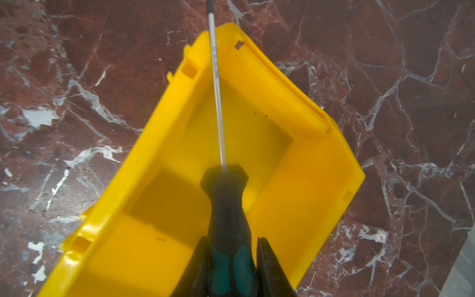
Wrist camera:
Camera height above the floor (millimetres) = 160
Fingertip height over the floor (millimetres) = 74
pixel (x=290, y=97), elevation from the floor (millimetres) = 46
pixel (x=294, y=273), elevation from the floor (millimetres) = 75
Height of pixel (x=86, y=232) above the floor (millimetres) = 77
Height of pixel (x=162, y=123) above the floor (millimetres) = 77
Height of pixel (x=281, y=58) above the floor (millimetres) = 0
